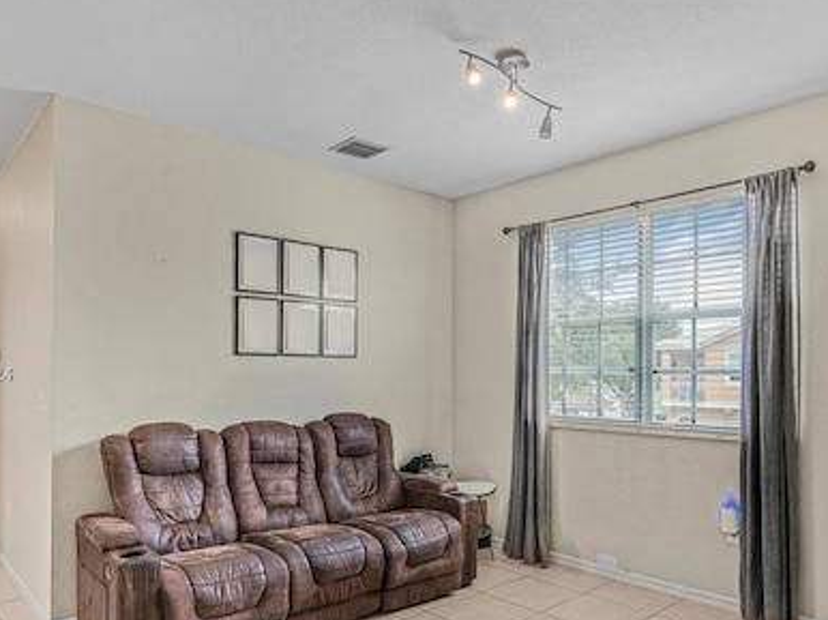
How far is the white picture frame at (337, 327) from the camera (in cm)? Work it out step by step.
Edges: (341, 304), (340, 358)
Physical size ≈ 39.3 cm
Apparent size = √((341 − 340)² + (358 − 304)²) = 54 px
Focal length ≈ 650 px
Depth = focal length × physical size ÷ apparent size = 650 × 39.3 ÷ 54 = 473.1 cm
